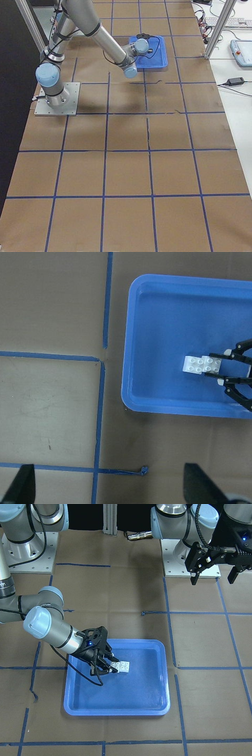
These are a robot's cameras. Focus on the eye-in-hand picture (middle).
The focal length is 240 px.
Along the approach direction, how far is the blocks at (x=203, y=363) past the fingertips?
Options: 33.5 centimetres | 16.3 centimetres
33.5 centimetres

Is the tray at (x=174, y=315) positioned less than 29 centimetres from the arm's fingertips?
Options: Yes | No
No

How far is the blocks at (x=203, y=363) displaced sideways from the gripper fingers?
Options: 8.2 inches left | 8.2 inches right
8.2 inches right

